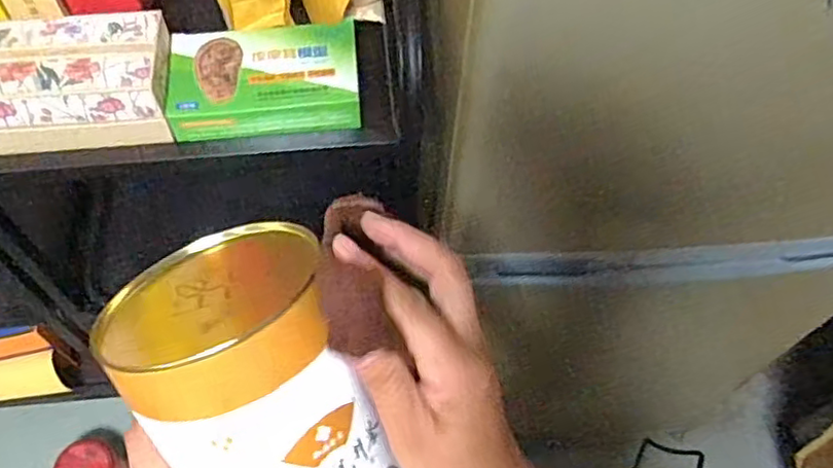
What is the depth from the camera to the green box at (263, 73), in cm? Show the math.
Edges: (166, 89), (358, 74)
Actual span across the line of sight: about 17.3 cm
Apparent span = sqrt((358 - 166)^2 + (89 - 74)^2) = 193 px
Focal length: about 660 px
Distance = focal length * actual span / apparent span = 660 * 17.3 / 193 = 59.2 cm
